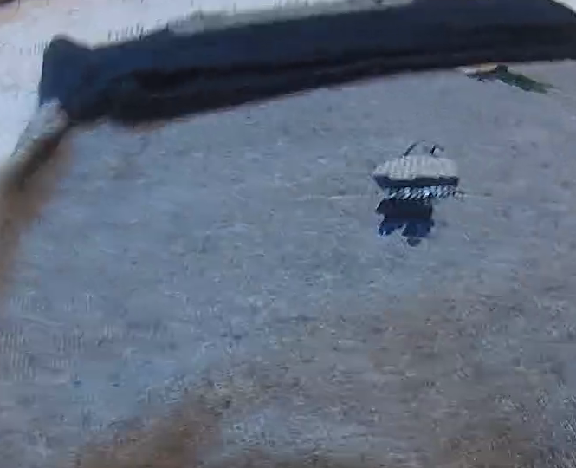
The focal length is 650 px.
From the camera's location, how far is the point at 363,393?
158 mm

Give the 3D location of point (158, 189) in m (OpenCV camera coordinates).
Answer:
(-0.054, -0.019, 0.265)

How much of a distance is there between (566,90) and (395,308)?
22.0cm

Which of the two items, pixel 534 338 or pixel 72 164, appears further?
pixel 72 164

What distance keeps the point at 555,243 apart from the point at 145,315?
0.137 meters

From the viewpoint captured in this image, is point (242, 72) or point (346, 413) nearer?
point (346, 413)

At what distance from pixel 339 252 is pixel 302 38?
22.5 centimetres

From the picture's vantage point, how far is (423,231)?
22.1 centimetres

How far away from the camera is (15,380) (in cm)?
17.3

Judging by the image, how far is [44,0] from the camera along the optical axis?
680 mm

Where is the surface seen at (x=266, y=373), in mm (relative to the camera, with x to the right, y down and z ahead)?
(-6, 36, 166)

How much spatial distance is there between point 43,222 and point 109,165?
50 mm

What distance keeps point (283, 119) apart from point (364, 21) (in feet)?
0.507

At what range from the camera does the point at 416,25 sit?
41.6cm

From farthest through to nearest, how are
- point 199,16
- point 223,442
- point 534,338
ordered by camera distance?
1. point 199,16
2. point 534,338
3. point 223,442

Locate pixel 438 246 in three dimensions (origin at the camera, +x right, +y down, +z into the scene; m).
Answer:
(0.050, 0.003, 0.212)

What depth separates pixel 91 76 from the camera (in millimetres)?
361

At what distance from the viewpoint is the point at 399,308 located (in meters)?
0.185

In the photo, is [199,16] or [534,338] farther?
[199,16]

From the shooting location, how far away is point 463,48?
38.9 centimetres

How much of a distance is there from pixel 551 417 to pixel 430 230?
0.090 meters

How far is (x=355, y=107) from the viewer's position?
0.323 meters

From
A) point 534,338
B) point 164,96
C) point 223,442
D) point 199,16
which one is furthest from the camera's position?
point 199,16
